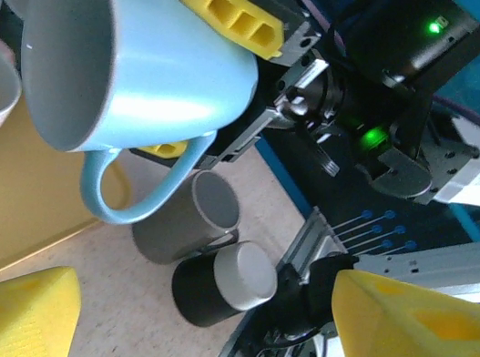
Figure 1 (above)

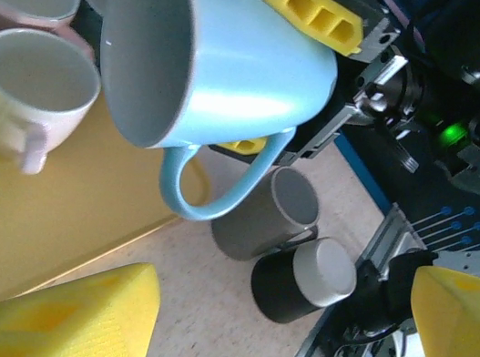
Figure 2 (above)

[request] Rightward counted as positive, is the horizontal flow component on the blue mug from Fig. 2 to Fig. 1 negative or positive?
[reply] Negative
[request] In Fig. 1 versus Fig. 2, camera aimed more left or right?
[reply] Right
